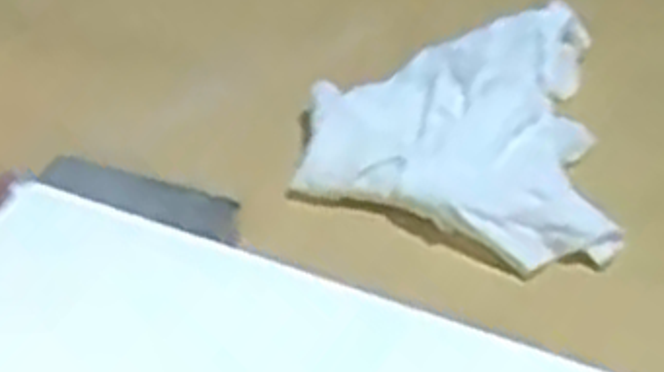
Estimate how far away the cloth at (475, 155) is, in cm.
73.8
